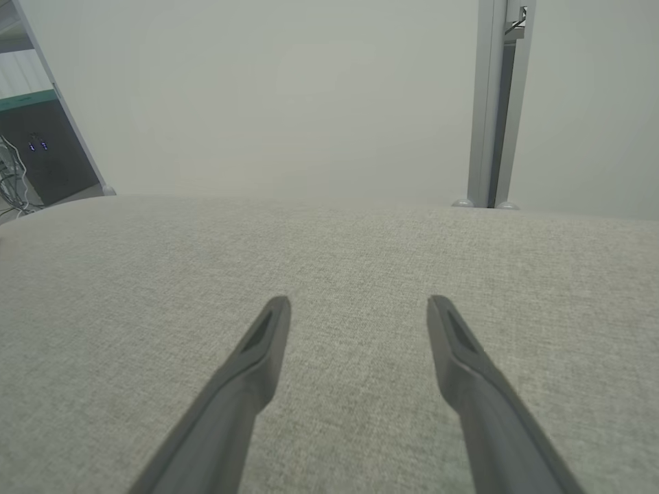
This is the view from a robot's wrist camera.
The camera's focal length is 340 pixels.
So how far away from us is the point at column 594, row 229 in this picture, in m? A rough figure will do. About 0.20 meters.
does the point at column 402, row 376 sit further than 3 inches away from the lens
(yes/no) Yes.
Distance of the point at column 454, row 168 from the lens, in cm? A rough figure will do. About 56 centimeters.
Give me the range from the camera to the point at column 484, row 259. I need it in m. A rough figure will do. About 0.18 meters.
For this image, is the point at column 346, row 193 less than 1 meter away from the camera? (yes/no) Yes.
